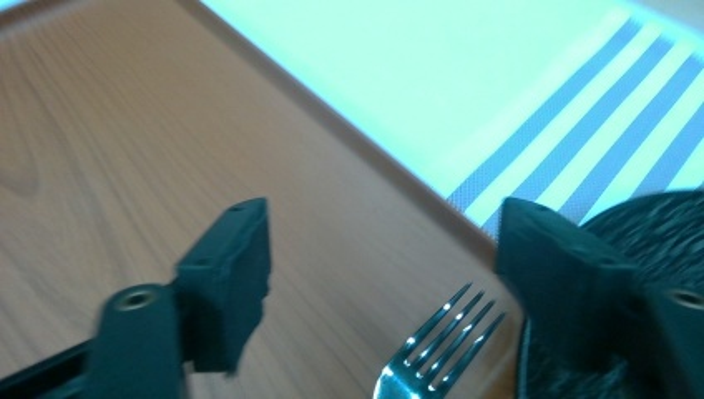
Operator: Distance of the spot at x=548, y=218 from the lens (mm)? Reply in plain English.
Robot: From the viewpoint of this photo, the spot at x=548, y=218 is 84 millimetres away.
Operator: What's the camera depth reading for the fork at x=440, y=341 (mm)? Reply in plain English.
Robot: The fork at x=440, y=341 has a depth from the camera of 154 millimetres.
Operator: How far apart are the spot at x=112, y=268 and the fork at x=440, y=341 in real space, point to point (mm)? Reply in plain English.
Robot: A string stretched from the spot at x=112, y=268 to the fork at x=440, y=341 would measure 157 millimetres.
Operator: Who's closer to the camera, the spot at x=112, y=268 or the spot at x=24, y=103? Reply in plain English.
Robot: Of the two, the spot at x=112, y=268 and the spot at x=24, y=103, the one nearest the camera is the spot at x=112, y=268.
Operator: Quick one: how much further out is the spot at x=427, y=122 than the spot at x=316, y=330 (mm)? Reply in plain English.
Robot: Relative to the spot at x=316, y=330, the spot at x=427, y=122 is further back by 59 millimetres.
